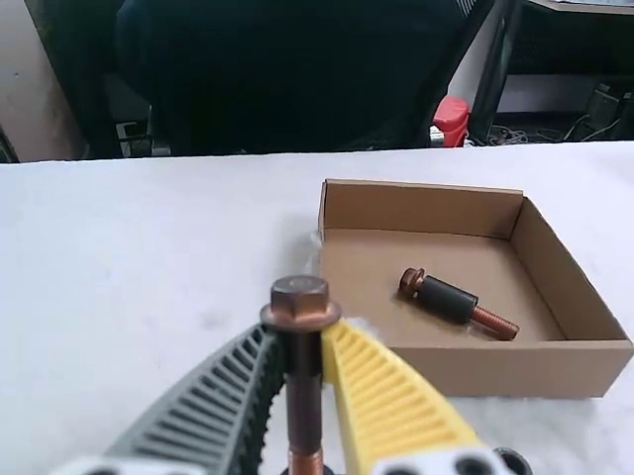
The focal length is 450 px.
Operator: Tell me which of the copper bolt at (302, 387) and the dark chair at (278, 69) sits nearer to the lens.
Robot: the copper bolt
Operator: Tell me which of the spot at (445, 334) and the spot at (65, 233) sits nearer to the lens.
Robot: the spot at (445, 334)
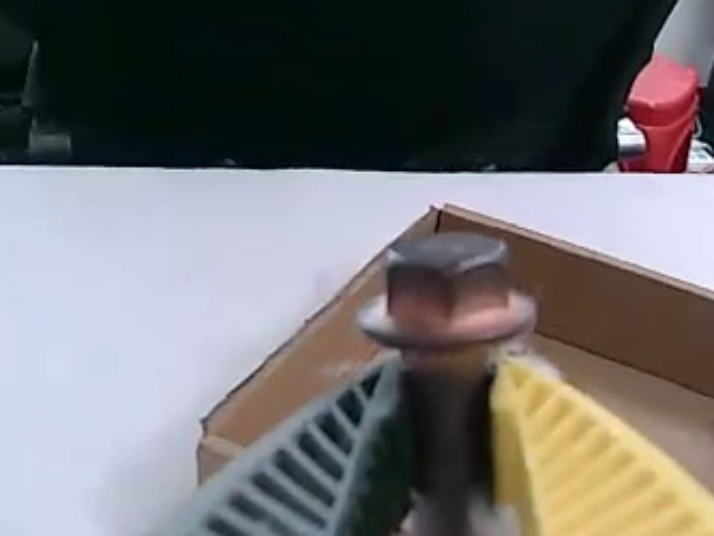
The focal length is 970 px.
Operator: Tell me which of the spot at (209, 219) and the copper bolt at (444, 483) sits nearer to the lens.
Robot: the copper bolt at (444, 483)
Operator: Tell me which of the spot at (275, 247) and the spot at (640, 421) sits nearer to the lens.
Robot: the spot at (640, 421)
